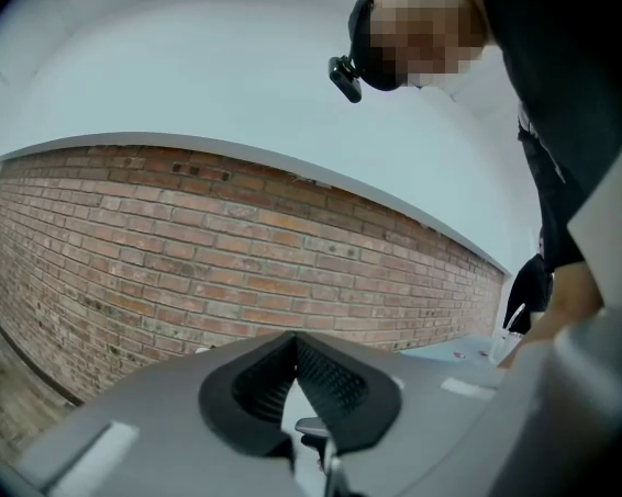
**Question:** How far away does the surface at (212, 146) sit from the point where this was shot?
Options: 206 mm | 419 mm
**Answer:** 419 mm

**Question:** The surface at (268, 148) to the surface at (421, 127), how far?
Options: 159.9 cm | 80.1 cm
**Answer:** 80.1 cm

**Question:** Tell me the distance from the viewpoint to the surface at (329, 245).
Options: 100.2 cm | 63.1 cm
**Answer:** 63.1 cm

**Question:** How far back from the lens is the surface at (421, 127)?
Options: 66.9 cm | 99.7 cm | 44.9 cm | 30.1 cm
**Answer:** 66.9 cm

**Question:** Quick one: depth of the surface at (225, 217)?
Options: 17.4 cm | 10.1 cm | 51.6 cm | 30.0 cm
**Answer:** 51.6 cm

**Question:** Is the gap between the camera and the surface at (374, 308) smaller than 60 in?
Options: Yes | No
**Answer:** Yes

